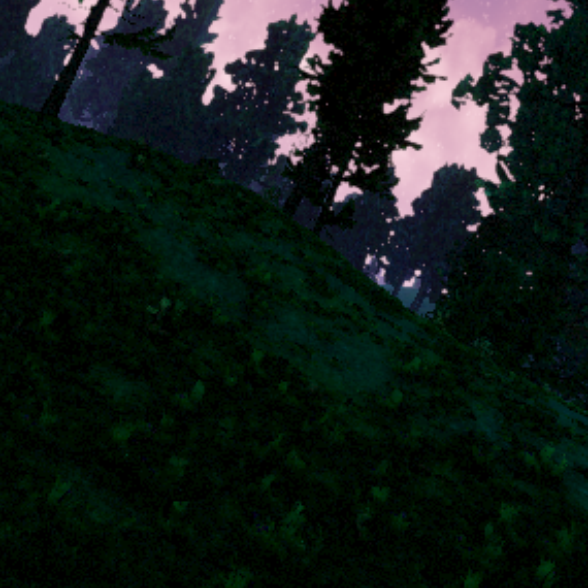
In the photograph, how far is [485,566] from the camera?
24.8 feet

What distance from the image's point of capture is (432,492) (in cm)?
970

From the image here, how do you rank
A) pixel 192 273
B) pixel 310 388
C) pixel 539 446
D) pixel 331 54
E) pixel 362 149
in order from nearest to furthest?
pixel 310 388 < pixel 539 446 < pixel 192 273 < pixel 331 54 < pixel 362 149

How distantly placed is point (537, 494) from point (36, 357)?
748 cm

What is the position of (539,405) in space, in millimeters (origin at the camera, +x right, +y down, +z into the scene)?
(5152, 2184, 15507)

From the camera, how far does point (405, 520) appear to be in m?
7.79

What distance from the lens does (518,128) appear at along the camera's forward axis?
66077mm

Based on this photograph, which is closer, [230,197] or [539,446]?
[539,446]

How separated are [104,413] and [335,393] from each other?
5.00 m

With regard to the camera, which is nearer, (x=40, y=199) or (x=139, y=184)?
(x=40, y=199)

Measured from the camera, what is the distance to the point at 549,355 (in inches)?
1469

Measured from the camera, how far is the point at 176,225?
590 inches

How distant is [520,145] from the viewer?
67132mm

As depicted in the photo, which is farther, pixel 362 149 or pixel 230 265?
pixel 362 149

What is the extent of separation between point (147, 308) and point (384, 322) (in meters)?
6.94

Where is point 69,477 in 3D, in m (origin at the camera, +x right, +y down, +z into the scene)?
(-1.80, 1.40, 5.47)

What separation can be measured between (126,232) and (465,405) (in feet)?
24.2

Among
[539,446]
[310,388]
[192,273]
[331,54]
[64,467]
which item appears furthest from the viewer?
[331,54]

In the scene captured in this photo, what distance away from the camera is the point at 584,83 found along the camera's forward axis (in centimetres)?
5630

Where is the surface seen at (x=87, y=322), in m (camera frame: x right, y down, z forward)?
(-3.33, 0.42, 10.59)

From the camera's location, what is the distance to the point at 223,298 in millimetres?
13504

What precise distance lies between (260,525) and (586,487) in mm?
7700

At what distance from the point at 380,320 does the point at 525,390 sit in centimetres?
352
